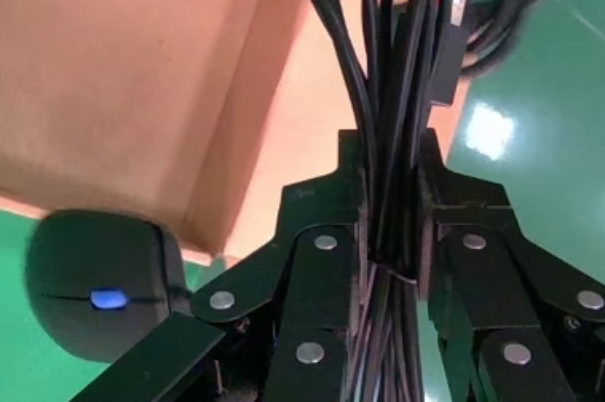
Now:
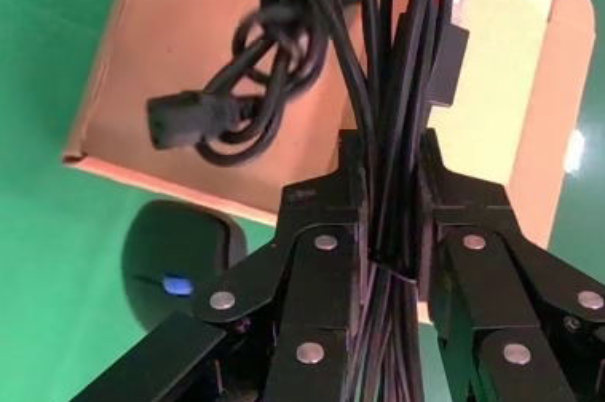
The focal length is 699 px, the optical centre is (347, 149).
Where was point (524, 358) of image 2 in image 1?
on the gripper
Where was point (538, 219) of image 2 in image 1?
hidden
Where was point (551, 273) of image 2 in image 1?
on the gripper
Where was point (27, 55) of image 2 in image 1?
out of view
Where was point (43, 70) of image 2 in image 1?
out of view
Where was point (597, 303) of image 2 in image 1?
on the gripper
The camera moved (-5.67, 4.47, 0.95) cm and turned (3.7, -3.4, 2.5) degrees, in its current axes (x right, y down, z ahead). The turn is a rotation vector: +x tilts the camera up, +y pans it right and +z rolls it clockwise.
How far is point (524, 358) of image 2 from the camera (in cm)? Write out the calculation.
In image 1: it moves with the camera, so can't triangulate
Depth ≈ 8.8 cm
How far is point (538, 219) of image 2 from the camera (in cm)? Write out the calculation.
In image 1: hidden, so can't triangulate
Depth ≈ 59.3 cm
